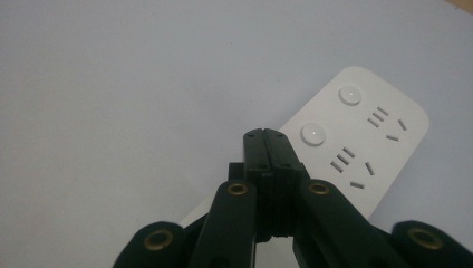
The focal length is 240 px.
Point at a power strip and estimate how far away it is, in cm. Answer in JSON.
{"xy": [356, 139], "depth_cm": 14.2}
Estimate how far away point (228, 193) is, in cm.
6.9
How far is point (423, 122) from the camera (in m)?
0.152
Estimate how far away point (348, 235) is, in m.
0.054
